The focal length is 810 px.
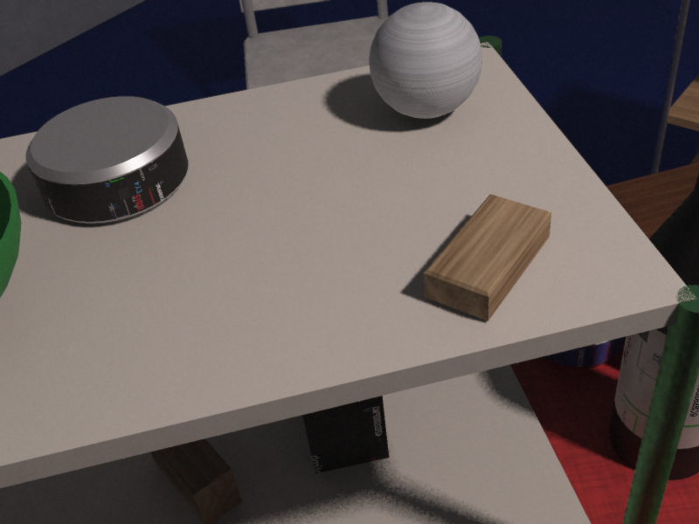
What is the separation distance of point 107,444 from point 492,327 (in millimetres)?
172

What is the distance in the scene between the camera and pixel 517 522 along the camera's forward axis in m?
0.580

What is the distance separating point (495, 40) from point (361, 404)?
0.895ft

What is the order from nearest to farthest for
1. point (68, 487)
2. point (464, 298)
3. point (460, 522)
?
point (464, 298), point (460, 522), point (68, 487)

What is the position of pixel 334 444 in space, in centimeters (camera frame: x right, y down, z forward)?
(-1.1, 13.6, 60.6)

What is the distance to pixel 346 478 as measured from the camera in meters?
0.621

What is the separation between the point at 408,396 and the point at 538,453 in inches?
4.52

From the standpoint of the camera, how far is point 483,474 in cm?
61.2

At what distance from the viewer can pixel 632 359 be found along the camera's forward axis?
1.846 feet

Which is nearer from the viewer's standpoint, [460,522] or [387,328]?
[387,328]

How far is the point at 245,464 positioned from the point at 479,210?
339 mm

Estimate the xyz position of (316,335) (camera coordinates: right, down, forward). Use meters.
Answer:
(-0.015, 0.033, 0.368)

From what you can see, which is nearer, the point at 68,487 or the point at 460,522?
the point at 460,522

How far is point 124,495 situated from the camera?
0.629m

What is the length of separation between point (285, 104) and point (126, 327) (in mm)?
204

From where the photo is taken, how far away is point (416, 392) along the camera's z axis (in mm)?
676

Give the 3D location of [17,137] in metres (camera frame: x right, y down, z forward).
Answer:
(-0.215, -0.081, 0.526)

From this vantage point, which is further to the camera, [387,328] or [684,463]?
[684,463]

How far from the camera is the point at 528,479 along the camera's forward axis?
60.5cm

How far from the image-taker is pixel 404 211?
1.409ft

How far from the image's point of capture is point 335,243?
416mm

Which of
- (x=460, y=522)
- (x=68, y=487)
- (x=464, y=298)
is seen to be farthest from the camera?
(x=68, y=487)

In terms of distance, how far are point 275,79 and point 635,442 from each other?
1.711 m
